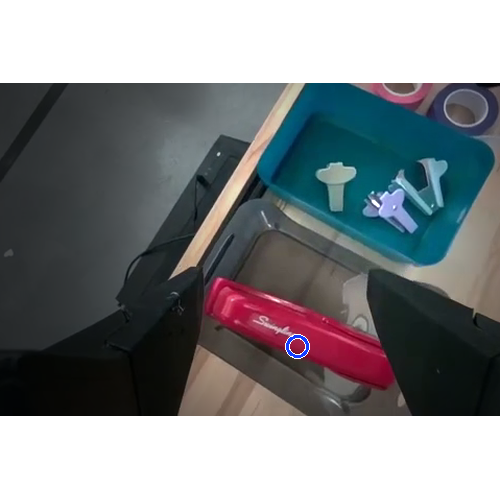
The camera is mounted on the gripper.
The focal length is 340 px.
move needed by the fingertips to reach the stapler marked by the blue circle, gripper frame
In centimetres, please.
right 2.1 / down 12.4 / forward 12.6
